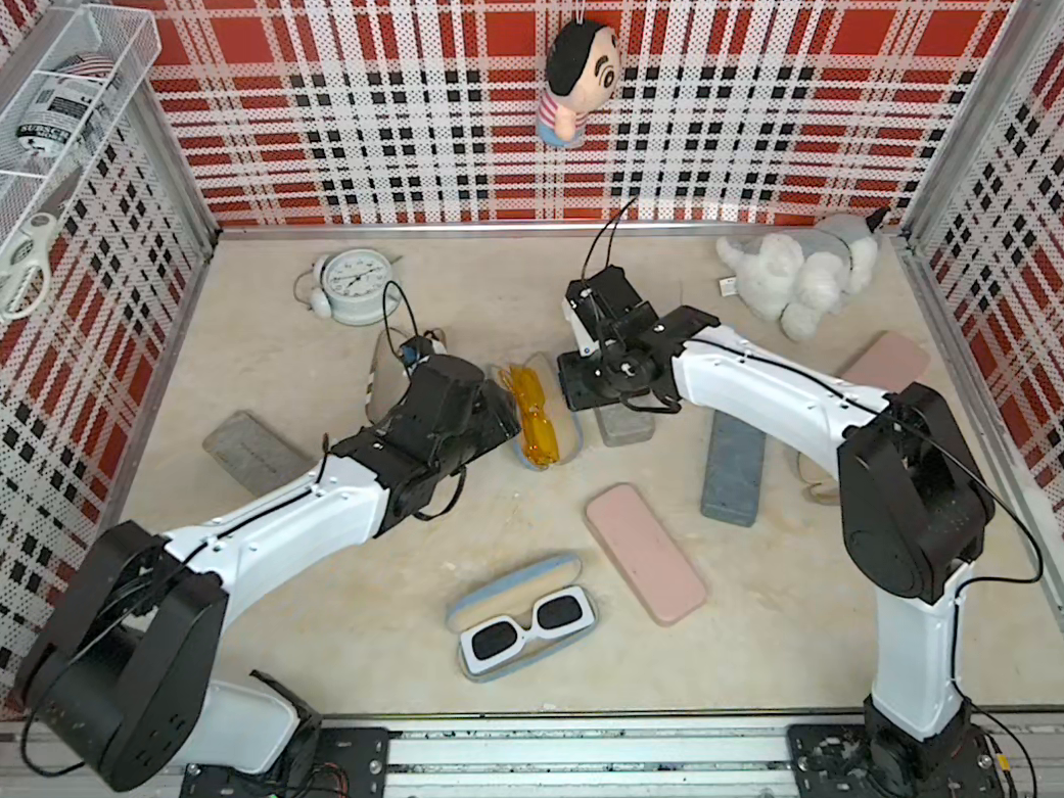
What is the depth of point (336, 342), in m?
1.105
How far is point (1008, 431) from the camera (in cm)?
105.2
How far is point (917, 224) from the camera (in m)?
1.234
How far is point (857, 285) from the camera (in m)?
1.113
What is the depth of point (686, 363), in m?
0.647
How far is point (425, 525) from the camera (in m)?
0.920
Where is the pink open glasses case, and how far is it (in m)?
(658, 570), 0.858 m
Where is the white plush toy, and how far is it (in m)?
(777, 278), 1.052 m
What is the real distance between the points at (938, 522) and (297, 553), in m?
0.449
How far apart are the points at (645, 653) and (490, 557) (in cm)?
20.6
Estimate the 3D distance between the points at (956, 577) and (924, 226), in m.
0.832
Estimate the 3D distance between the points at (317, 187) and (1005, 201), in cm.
103.3
